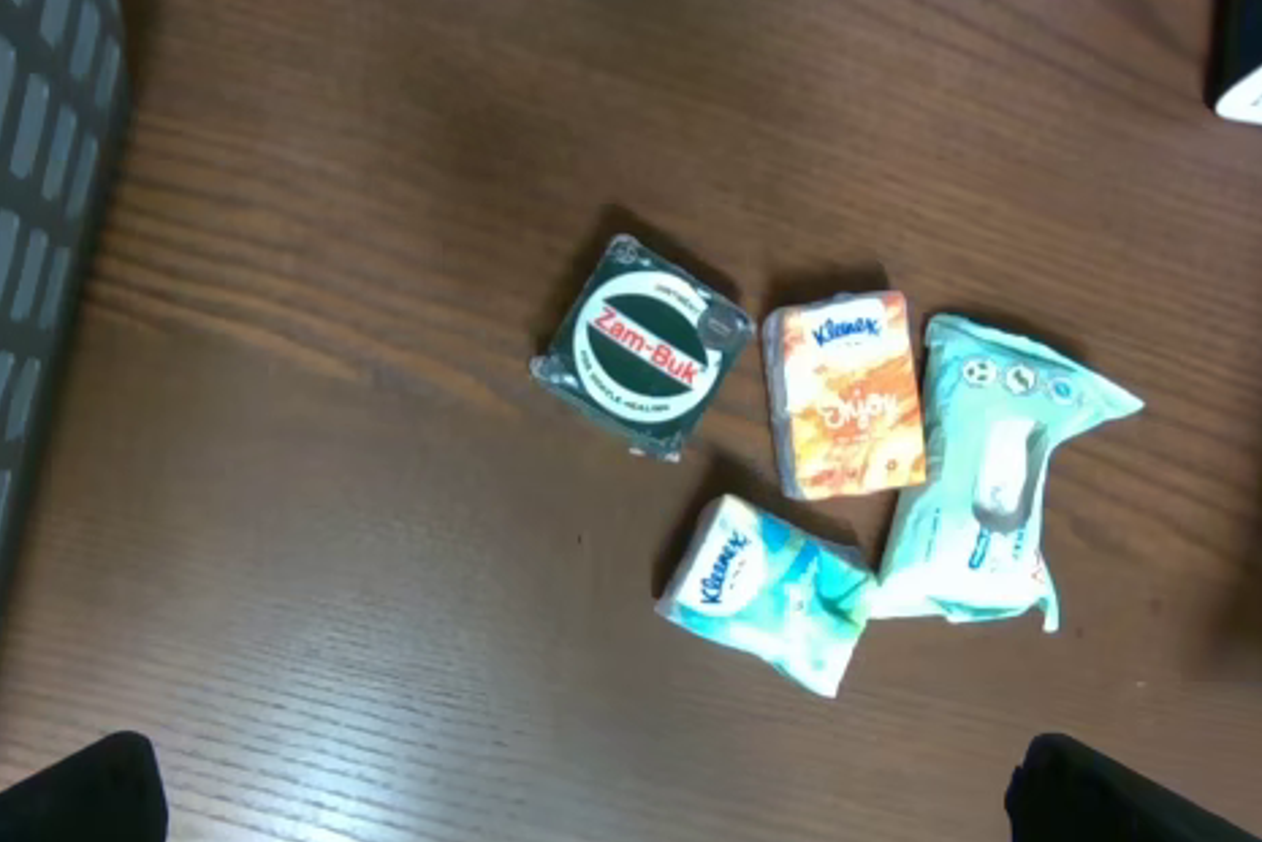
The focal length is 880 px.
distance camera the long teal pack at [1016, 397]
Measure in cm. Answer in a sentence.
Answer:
The long teal pack at [1016, 397] sits 33 centimeters from the camera.
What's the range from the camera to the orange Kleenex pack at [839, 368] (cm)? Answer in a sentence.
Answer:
In this image, the depth of the orange Kleenex pack at [839, 368] is roughly 33 centimeters.
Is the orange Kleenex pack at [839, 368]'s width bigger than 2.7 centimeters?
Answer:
yep
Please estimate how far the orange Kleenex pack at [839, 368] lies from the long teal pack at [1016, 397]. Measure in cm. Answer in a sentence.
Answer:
Measured point to point, the orange Kleenex pack at [839, 368] and the long teal pack at [1016, 397] are 7 centimeters apart.
